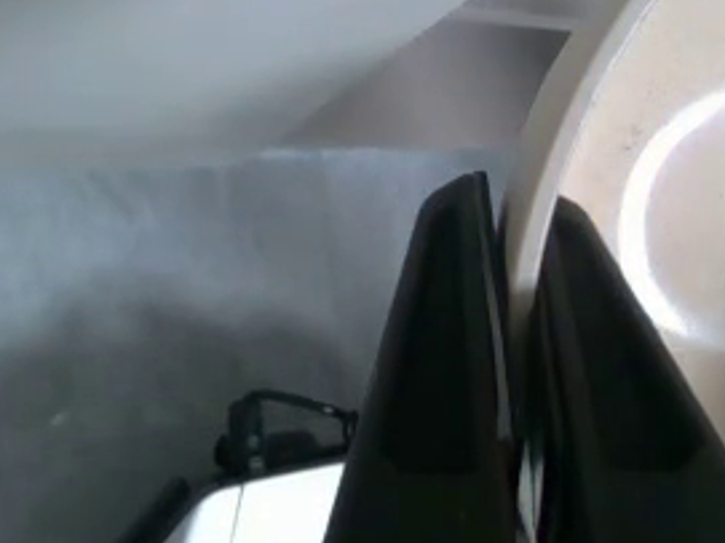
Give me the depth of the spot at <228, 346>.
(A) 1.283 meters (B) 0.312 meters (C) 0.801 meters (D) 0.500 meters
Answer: (C)
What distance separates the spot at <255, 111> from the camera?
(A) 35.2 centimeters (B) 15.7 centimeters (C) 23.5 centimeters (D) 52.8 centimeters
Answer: (D)
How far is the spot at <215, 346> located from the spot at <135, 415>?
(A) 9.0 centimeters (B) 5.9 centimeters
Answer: (A)
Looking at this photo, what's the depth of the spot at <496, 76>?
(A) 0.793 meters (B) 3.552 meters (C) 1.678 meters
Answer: (A)
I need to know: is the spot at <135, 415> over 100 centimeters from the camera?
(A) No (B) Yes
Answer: (A)
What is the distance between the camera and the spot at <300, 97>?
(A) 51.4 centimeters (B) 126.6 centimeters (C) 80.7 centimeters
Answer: (A)
